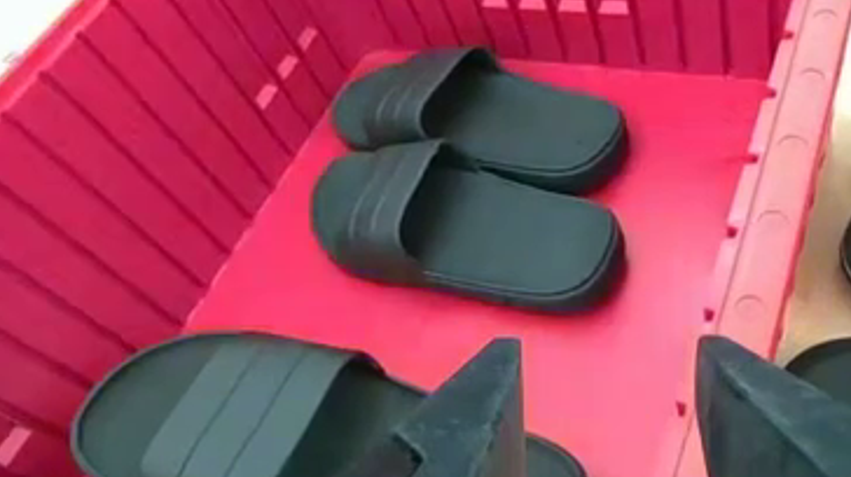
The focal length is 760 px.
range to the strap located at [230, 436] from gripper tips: 29 cm
